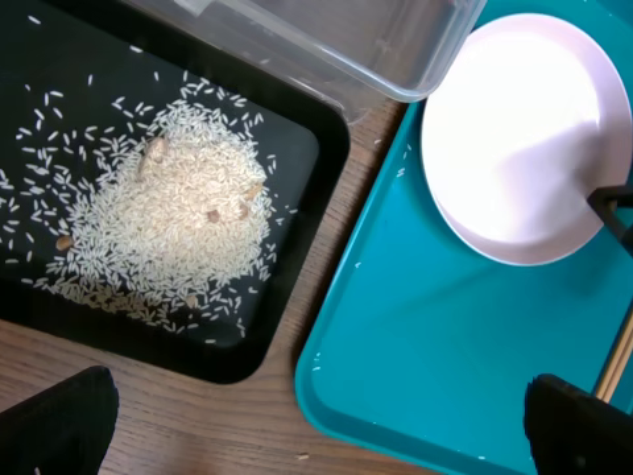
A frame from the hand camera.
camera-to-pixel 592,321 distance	371mm
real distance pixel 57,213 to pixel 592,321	429mm
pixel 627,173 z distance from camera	344mm
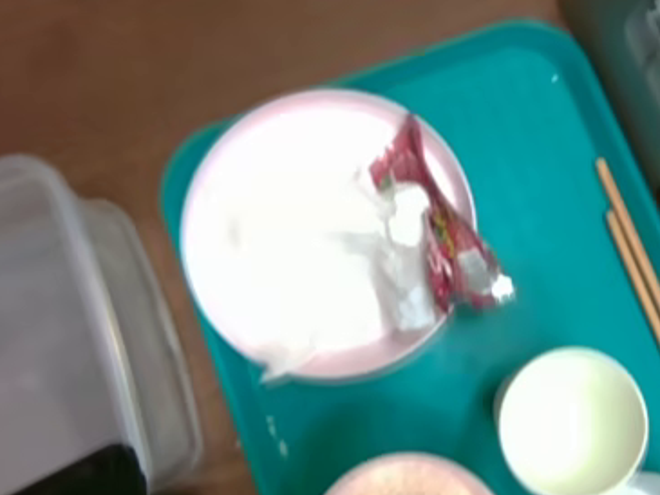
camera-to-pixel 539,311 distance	376mm
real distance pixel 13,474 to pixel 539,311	352mm
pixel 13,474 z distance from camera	399mm
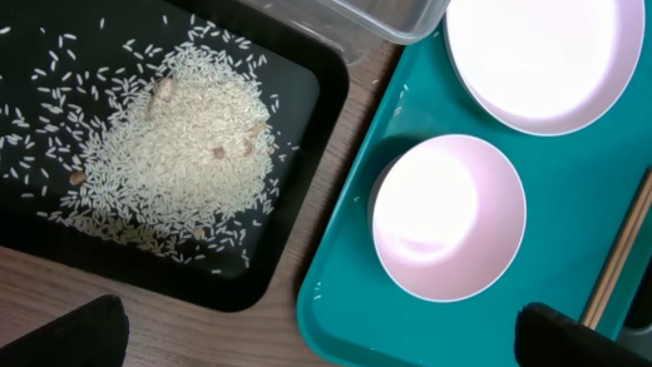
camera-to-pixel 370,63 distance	313mm
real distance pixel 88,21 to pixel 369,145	209mm
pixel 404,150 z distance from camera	326mm
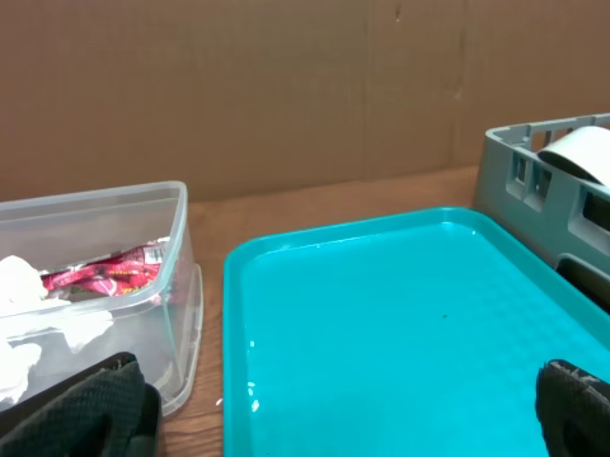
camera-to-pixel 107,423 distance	86mm
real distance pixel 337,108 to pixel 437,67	155mm
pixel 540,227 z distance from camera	399mm
